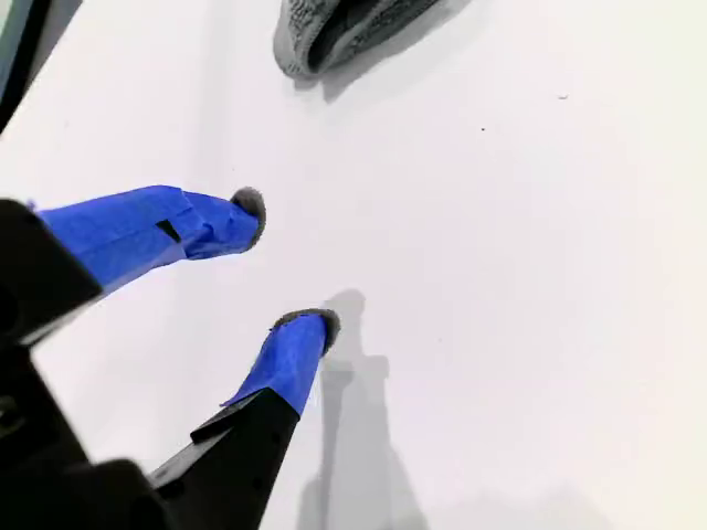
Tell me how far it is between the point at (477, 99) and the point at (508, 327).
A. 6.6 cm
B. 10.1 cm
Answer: A.
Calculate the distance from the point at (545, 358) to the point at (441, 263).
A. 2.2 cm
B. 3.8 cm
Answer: B.
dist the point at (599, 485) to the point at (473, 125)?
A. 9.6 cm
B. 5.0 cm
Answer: A.
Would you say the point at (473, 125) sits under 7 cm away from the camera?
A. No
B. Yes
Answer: A.
